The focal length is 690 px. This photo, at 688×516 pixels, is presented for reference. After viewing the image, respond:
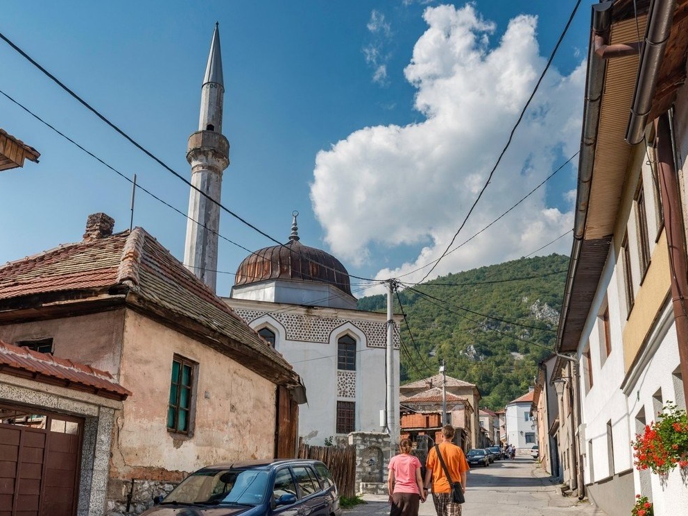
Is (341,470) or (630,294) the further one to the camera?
(341,470)

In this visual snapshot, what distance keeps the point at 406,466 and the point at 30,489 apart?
5.09m

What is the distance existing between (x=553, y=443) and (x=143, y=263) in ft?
103

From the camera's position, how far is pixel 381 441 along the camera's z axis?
2329cm

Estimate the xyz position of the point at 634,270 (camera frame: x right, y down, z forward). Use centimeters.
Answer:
(427, 19, 1033)

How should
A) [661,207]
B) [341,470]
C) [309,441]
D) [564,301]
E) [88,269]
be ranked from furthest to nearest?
[309,441]
[341,470]
[564,301]
[88,269]
[661,207]

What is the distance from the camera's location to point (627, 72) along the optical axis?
24.2 feet

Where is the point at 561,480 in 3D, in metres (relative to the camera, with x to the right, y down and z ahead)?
(9.33, 9.55, 30.06)

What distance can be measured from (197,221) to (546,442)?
2550 centimetres

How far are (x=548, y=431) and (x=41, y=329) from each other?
3416 centimetres

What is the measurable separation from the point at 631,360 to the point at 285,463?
5343 millimetres

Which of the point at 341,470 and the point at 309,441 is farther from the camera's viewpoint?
the point at 309,441

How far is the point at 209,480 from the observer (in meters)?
8.84

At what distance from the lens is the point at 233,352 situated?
557 inches

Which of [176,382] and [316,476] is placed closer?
[316,476]

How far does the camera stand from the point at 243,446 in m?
14.7

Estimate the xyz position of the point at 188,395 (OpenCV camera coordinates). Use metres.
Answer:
(-2.89, 2.55, 12.70)

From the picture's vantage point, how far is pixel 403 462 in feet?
32.5

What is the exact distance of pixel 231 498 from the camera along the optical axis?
8.29m

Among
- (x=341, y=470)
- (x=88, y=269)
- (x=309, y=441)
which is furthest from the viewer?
(x=309, y=441)

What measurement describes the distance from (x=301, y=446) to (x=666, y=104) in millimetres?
15228

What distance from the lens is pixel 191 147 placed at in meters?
33.1

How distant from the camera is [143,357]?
36.4 feet
